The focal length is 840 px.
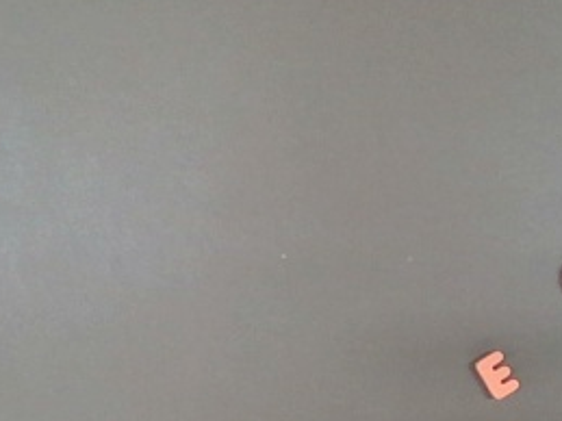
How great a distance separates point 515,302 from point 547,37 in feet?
0.620

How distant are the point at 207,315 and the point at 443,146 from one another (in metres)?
0.206

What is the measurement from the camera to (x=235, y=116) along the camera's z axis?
0.604 m

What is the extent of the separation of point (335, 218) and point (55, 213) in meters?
0.195

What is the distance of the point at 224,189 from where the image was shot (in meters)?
0.600

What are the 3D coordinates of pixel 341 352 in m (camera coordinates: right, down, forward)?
(0.044, 0.102, 0.594)

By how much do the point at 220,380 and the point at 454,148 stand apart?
234 millimetres

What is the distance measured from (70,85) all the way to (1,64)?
0.049 meters

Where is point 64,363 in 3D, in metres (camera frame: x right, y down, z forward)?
(-0.153, 0.108, 0.590)

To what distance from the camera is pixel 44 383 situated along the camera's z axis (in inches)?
23.20

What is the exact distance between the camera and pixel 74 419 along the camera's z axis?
588 millimetres

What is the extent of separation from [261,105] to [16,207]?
0.605 ft

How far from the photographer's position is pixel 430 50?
23.97 inches

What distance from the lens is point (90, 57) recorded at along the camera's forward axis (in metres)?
0.605

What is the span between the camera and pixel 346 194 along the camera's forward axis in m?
0.601

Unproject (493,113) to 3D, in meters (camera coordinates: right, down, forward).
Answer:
(0.151, -0.067, 0.607)

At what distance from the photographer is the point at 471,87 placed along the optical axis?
0.607 meters

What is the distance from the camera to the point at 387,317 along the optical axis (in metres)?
0.596
